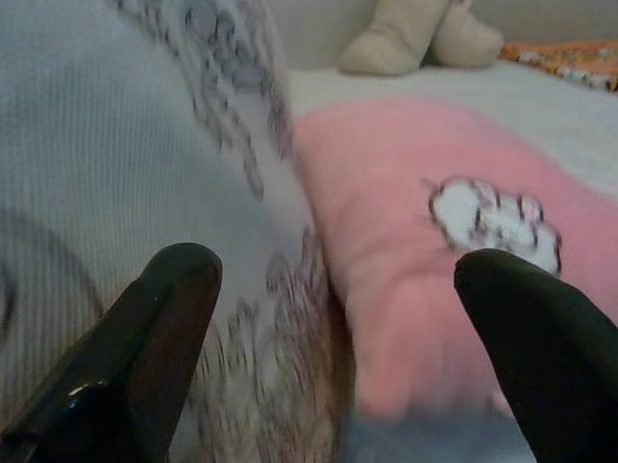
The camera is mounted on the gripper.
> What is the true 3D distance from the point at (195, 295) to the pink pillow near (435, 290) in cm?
15.2 centimetres.
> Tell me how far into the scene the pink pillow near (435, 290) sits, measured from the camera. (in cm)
20.7 centimetres.
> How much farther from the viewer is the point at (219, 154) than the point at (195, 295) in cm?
6.3 centimetres.
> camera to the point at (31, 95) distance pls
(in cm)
8.3 centimetres.
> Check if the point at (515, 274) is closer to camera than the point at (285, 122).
Yes.
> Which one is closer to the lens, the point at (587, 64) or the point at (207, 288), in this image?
The point at (207, 288).
